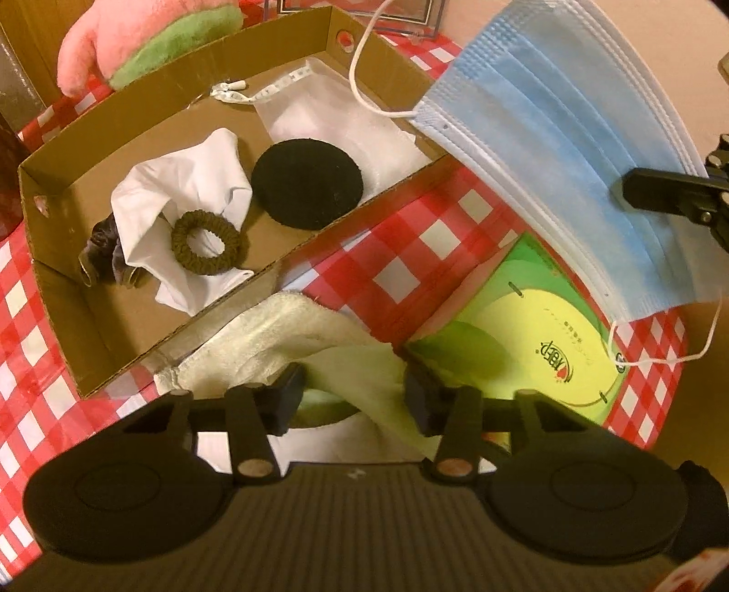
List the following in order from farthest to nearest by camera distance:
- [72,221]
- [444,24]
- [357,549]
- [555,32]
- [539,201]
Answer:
[444,24]
[72,221]
[539,201]
[555,32]
[357,549]

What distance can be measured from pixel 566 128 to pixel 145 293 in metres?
0.272

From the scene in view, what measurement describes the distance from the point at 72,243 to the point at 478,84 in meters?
0.302

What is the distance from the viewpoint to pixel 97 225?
0.193 m

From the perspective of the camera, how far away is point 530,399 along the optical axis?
8.3cm

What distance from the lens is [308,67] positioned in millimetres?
243

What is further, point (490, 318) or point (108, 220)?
point (108, 220)

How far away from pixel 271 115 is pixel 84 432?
0.297m

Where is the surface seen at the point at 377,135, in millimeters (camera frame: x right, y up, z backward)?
(17, 117, -240)

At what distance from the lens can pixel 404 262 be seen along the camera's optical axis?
260mm

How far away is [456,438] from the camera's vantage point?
0.070m

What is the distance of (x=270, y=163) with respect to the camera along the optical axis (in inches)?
9.27

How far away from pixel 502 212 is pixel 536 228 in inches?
6.03

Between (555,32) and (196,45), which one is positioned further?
(196,45)

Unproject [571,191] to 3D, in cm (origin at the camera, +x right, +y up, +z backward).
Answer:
(9.4, 4.3, -12.3)

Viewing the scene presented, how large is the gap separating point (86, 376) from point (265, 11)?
0.411 metres

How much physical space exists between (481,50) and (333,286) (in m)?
0.185

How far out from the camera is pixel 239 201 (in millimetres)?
219

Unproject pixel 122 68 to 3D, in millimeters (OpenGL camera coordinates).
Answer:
(-207, 197, -201)

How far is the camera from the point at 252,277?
173mm

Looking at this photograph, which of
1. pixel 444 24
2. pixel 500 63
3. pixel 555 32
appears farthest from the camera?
pixel 444 24

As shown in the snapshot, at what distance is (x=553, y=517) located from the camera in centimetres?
4.2

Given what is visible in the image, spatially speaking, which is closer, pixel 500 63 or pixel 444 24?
pixel 500 63
